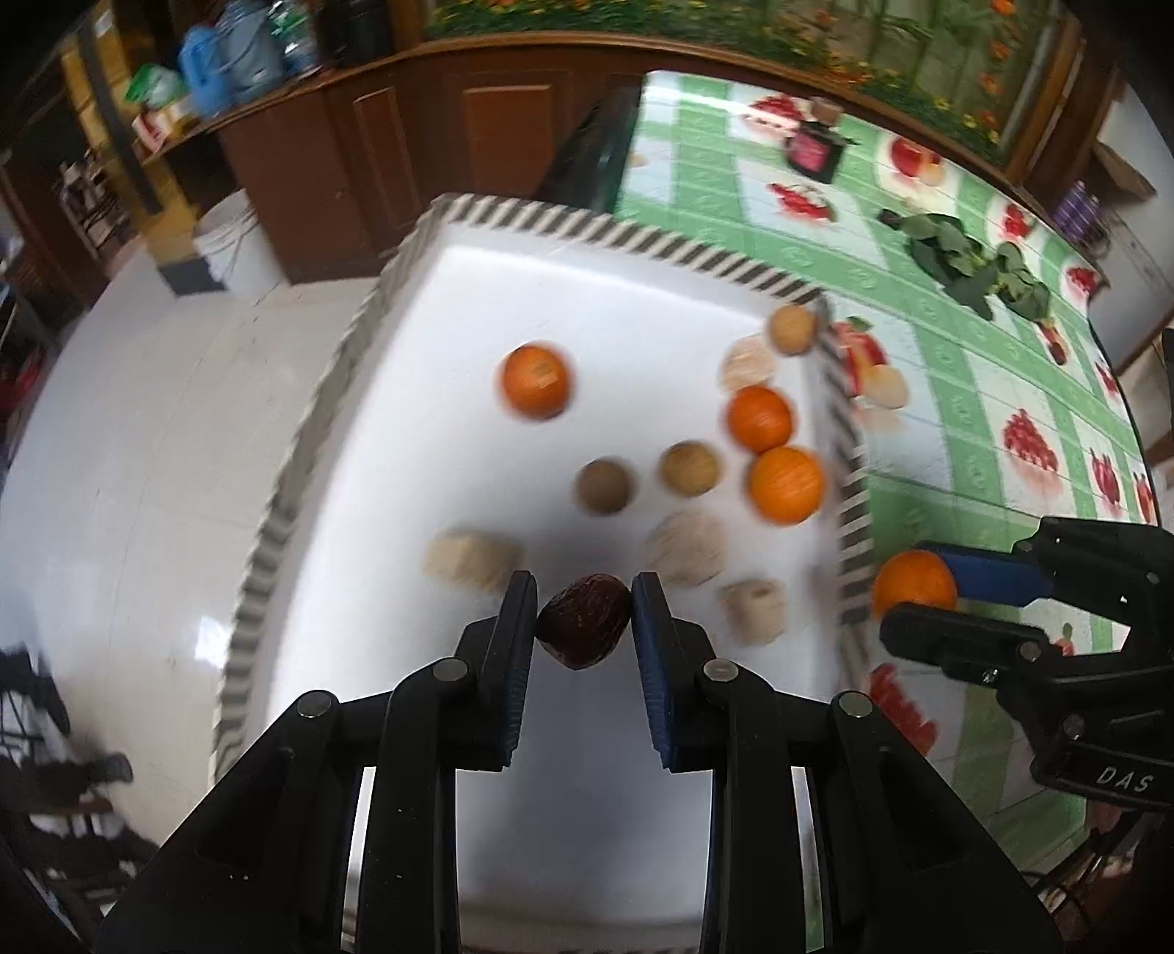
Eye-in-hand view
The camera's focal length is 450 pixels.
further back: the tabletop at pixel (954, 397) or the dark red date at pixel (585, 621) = tabletop
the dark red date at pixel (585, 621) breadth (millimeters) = 28
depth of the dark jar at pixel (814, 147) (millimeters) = 314
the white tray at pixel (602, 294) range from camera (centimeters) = 23.2
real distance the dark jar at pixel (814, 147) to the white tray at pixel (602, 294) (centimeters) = 32.8
